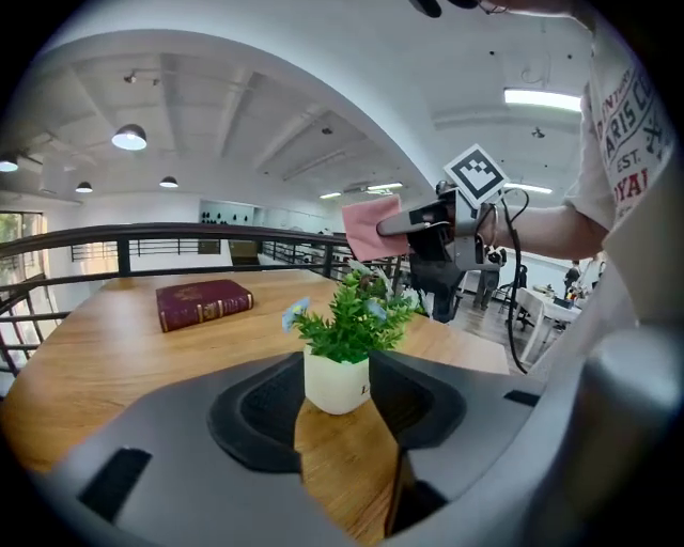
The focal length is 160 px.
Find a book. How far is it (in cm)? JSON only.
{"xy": [210, 299], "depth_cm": 30.3}
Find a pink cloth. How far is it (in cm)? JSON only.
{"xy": [361, 217], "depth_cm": 25.5}
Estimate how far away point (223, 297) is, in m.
0.331
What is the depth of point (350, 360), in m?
0.160
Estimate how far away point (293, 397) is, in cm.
7.5
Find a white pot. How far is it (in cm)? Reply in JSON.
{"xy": [338, 388], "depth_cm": 14.7}
